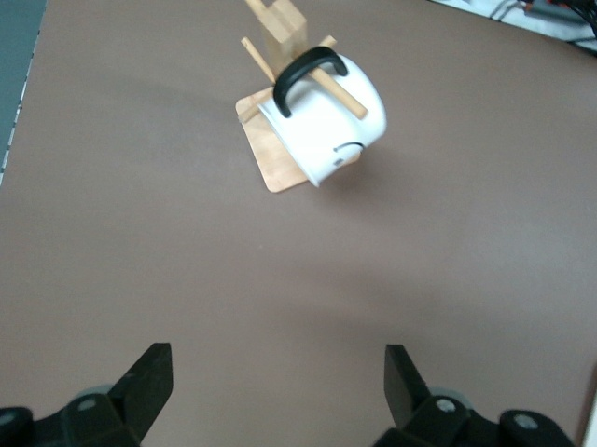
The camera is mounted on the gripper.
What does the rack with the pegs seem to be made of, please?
Light-coloured wood
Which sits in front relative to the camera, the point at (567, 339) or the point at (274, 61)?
The point at (274, 61) is the nearer one.
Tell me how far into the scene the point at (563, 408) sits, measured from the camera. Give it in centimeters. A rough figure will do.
Its depth is about 59 cm.
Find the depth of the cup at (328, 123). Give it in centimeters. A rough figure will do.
Roughly 30 cm from the viewpoint.
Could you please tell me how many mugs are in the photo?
There is one mug in the photo.
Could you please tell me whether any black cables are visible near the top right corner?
Yes, there are black cables near the top right corner.
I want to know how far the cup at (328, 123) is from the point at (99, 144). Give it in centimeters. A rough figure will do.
Close to 48 cm.
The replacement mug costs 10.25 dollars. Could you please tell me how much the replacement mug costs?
The replacement mug costs 10.25 dollars.
